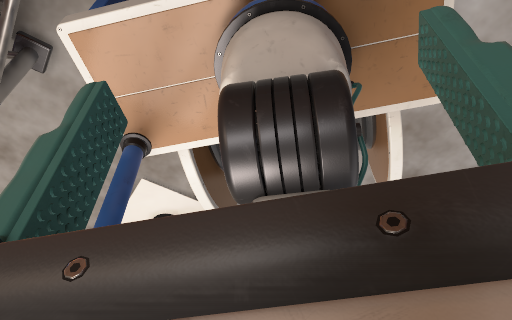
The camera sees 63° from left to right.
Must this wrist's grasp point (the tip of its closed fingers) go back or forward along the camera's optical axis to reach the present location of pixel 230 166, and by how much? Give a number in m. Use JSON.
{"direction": "forward", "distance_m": 0.232}

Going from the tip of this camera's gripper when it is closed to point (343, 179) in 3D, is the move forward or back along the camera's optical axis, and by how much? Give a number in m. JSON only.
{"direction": "forward", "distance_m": 0.235}

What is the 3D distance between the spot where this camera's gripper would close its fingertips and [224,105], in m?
0.242

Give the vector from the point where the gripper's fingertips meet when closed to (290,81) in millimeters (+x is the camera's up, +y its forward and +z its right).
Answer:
(44, 252, 32)

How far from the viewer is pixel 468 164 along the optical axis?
1820 mm

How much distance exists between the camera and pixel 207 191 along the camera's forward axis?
88.6 cm

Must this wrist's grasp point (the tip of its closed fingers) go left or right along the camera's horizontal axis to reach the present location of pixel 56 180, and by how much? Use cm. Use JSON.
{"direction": "left", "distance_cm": 5.6}

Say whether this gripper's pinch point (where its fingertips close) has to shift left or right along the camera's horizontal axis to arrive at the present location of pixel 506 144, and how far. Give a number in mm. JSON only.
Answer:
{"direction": "right", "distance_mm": 52}

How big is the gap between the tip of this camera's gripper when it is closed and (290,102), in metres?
0.231

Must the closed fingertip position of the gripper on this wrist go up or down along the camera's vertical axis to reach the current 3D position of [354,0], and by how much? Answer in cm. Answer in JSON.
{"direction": "up", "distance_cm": 17.1}

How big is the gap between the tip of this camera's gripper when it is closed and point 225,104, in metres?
0.242

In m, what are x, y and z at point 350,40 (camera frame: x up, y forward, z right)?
(0.162, 0.562, 0.128)

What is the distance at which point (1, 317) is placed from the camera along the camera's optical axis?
0.064 metres

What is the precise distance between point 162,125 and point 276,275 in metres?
0.624

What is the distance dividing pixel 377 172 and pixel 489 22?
0.786 m

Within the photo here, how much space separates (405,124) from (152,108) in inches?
50.98

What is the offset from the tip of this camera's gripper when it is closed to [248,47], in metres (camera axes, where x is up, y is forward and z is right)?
(0.096, 0.322, -0.010)

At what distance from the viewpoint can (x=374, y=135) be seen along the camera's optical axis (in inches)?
36.31

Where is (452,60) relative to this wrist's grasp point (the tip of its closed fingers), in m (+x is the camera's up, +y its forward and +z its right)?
(-0.005, -0.038, 0.052)

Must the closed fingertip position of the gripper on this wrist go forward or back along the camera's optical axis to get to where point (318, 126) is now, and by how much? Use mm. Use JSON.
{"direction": "forward", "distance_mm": 219}
